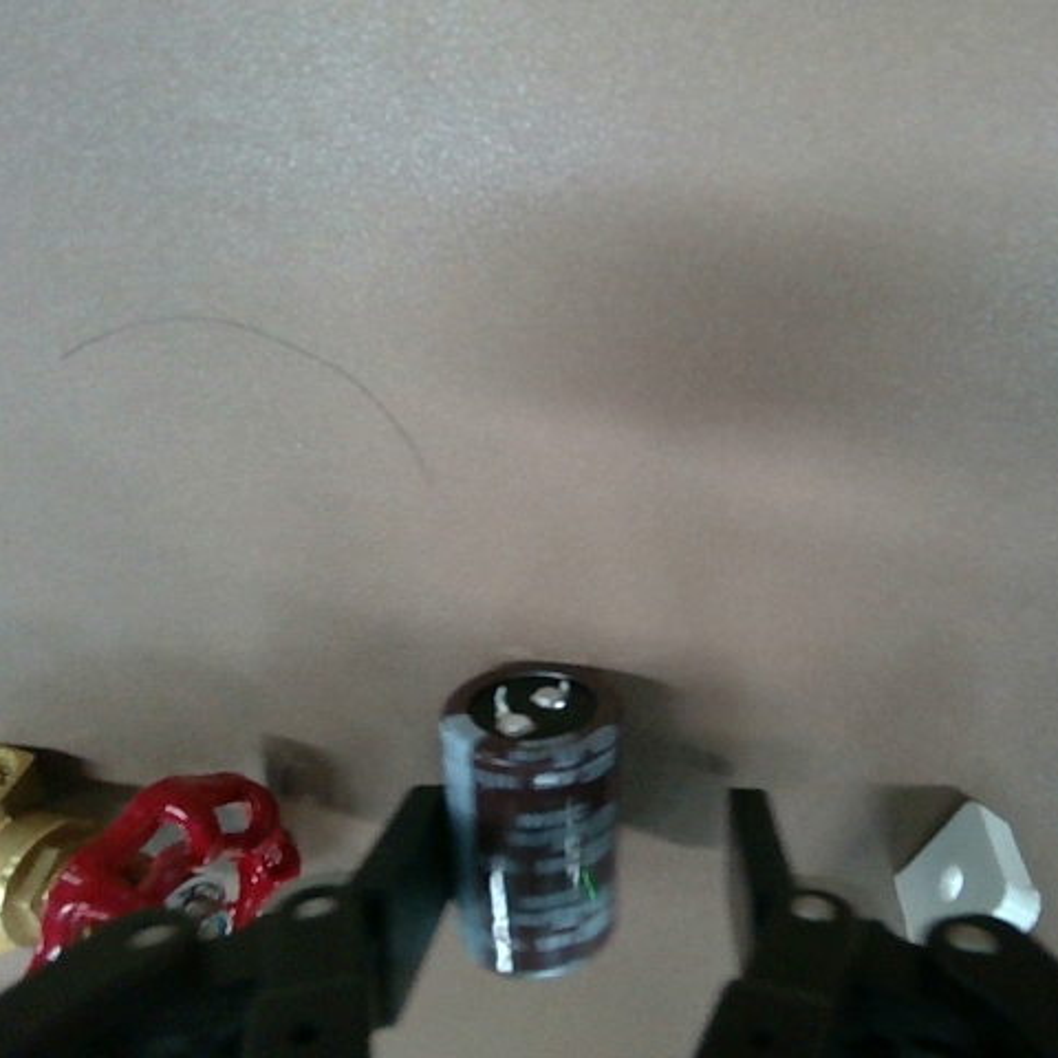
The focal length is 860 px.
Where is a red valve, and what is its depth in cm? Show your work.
Location: (199, 847)
Edge pixels: (56, 882), (290, 838)
Size in pixels = sqrt((290 - 56)^2 + (882 - 838)^2) = 238 px
True size: about 3.9 cm
Depth = focal length * true size / size in pixels = 860 * 3.9 / 238 = 14.1 cm
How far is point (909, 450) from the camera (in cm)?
13.6
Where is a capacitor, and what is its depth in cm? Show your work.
Location: (527, 728)
Edge pixels: (530, 664), (530, 975)
Size in pixels = 975 - 664 = 311 px
True size: about 5.1 cm
Depth = focal length * true size / size in pixels = 860 * 5.1 / 311 = 14.1 cm
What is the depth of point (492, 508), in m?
0.145
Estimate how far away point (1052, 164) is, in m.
0.121
